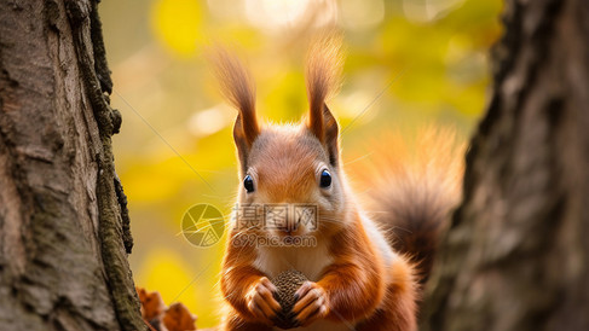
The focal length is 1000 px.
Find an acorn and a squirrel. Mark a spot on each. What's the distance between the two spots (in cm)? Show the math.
Acorn: at (287, 296), depth ≈ 56.2 cm
Squirrel: at (338, 251), depth ≈ 59.6 cm
Gap across the image ≈ 4.0 cm
Depth gap = 59.6 − 56.2 = 3.4 cm
Straight-line distance = √(gap across the image² + depth gap²) = √(4.0² + 3.4²) = 5.2 cm
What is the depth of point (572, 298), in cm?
35.7
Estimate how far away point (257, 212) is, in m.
0.58
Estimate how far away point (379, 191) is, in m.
0.72
